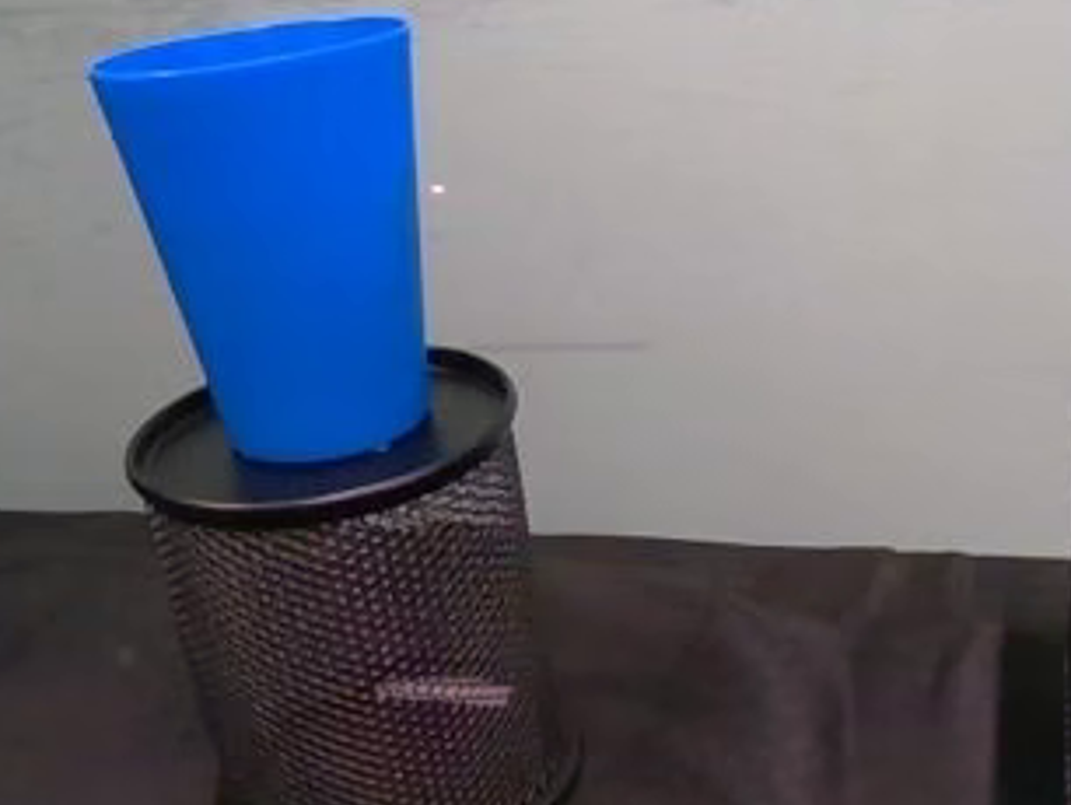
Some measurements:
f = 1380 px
In this image, is the blue cup seen at 260,141 narrower than 4 inches? Format: JSON
=> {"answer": true}
